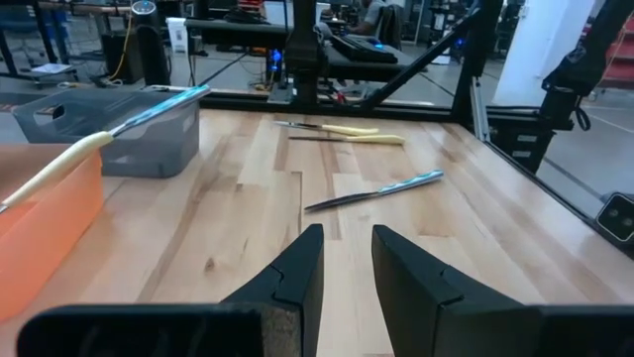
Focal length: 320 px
If I'm looking through this camera, how far away is point column 187, row 170? (in meters) 0.459 m.
So how far away from us is point column 604, row 46 in this picture? (in meters) 0.683 m.
How far does the camera sit from point column 194, row 36? (in meters) 1.093 m.
